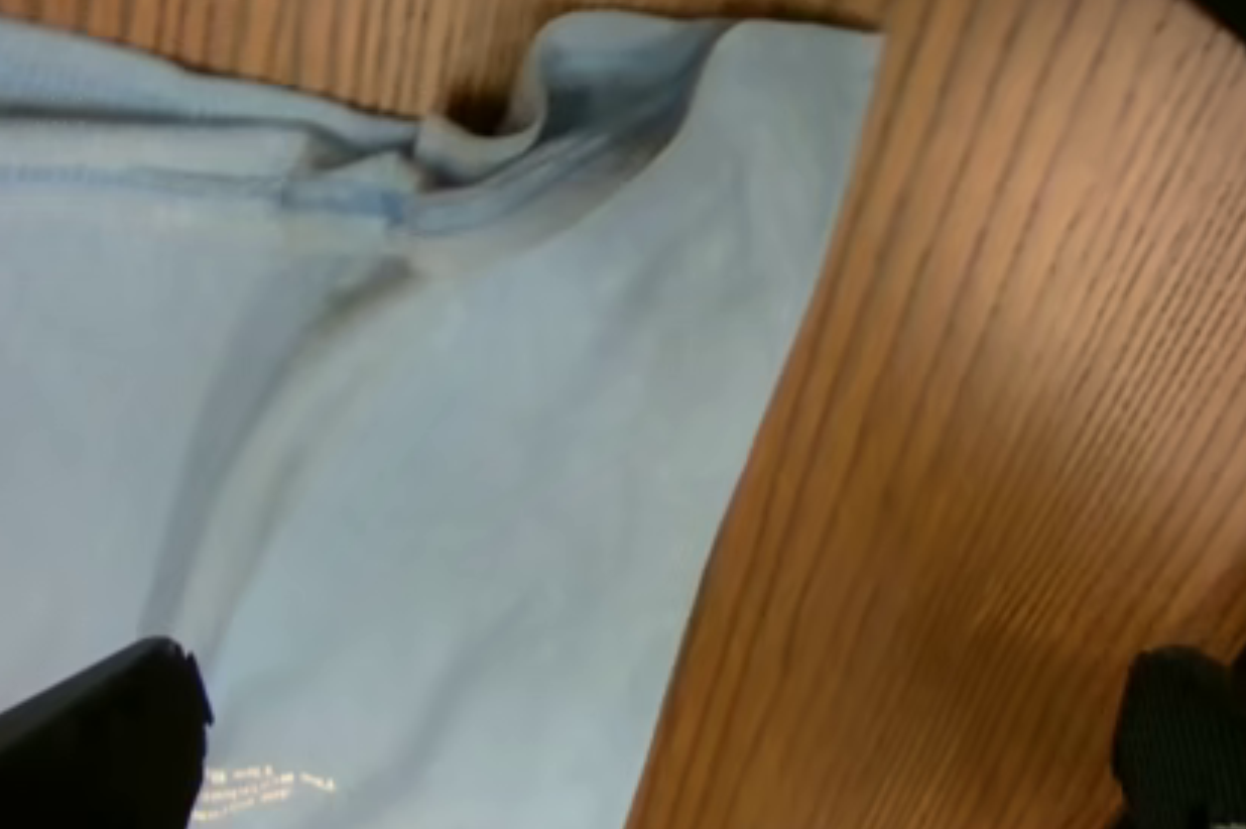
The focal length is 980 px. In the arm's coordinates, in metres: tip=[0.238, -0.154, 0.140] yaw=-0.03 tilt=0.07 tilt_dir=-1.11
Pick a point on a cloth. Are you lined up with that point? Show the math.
Cloth: at (234, 367)
Going straight down, the gripper lands at: (644, 191)
Offset right in the image: about -0.104 m
Offset up in the image: about -0.048 m
Image right, in the arm's axes = (cos(yaw), sin(yaw)) = (cos(-0.03), sin(-0.03)) = (1.000, -0.030)
Image up, in the arm's axes = (-sin(yaw), cos(yaw)) = (0.030, 1.000)
Move = offset right * image right + offset up * image up = -0.104 * (1.000, -0.030) + (-0.048) * (0.030, 1.000) = (-0.105, -0.045) m
Target = tip + move = (0.238, -0.154) + (-0.105, -0.045) = (0.133, -0.199) m
Distance to move = sqrt((-0.105)^2 + (-0.045)^2) = 0.114 m
Lined up (within 0.02 m)? 0.114 >= 0.02, so no
